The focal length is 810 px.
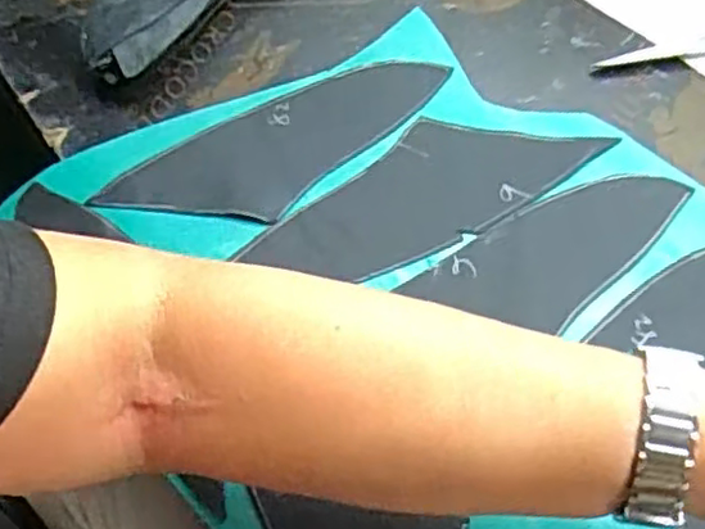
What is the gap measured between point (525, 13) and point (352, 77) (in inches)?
4.41

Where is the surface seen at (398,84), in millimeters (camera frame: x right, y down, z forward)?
(26, -103, 464)

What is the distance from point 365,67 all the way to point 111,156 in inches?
6.04

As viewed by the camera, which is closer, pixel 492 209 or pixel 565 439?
pixel 565 439

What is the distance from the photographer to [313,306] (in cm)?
26.9

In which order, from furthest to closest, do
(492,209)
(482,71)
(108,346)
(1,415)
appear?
1. (482,71)
2. (492,209)
3. (108,346)
4. (1,415)

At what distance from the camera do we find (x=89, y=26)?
479mm

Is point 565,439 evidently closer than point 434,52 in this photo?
Yes

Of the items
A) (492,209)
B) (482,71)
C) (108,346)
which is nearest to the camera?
(108,346)

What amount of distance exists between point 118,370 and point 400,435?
9.3 cm

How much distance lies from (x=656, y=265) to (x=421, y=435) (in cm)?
19.6

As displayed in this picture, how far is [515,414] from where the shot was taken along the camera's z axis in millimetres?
255

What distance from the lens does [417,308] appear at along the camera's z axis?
280 mm

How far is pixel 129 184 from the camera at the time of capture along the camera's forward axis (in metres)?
0.436

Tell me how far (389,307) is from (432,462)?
0.053 meters

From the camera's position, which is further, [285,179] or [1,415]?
[285,179]

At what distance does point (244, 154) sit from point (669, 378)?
0.262 meters

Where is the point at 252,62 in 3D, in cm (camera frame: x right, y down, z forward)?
(-5.9, -12.0, 48.1)

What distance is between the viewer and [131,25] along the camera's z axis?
1.555 ft

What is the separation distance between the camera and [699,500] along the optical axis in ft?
0.849

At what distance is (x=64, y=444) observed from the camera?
25.8 cm

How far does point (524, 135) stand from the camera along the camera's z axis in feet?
1.457

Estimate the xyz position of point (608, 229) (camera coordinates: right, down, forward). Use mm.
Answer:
(127, -18, 407)
